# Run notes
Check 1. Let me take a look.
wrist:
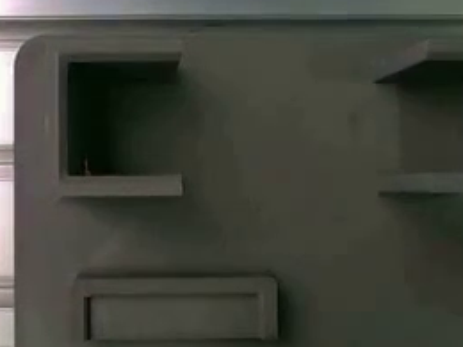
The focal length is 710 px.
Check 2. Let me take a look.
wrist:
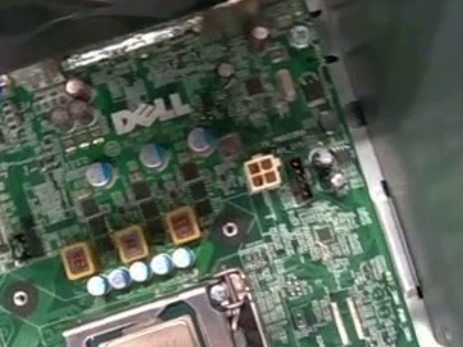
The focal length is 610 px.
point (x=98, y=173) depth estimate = 200 mm
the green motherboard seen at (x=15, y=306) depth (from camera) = 202 mm
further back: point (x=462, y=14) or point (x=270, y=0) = Point (x=270, y=0)
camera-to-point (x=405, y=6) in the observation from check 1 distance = 228 mm
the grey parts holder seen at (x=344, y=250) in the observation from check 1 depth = 218 mm
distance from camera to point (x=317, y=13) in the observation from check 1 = 224 mm
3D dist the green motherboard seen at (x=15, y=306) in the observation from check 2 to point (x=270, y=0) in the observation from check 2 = 136 mm
